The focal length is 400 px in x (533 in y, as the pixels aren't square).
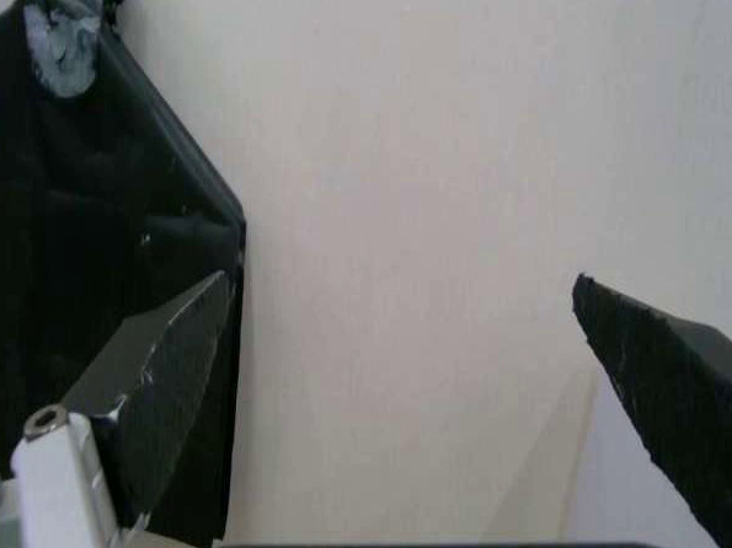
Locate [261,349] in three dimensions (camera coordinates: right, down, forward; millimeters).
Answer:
(-109, 59, 415)

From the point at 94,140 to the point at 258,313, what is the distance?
186 millimetres

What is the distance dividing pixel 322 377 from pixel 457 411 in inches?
5.91

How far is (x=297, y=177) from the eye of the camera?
1.308 ft

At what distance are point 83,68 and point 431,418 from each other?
408 mm

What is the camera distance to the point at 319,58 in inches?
15.19

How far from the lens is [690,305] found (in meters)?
0.45

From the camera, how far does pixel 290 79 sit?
1.268ft

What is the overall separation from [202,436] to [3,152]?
259mm

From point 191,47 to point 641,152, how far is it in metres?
0.46

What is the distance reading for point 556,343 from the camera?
17.32 inches

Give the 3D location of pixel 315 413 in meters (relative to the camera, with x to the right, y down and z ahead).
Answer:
(-0.055, 0.113, 0.431)

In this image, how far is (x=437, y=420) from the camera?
0.44 meters

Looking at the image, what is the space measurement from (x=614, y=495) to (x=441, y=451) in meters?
0.20

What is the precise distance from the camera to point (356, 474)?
0.44 meters

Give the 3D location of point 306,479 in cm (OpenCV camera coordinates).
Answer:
(-6.5, 17.1, 43.9)

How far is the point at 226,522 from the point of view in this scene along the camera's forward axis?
43.0cm

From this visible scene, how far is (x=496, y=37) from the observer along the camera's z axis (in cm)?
39.5
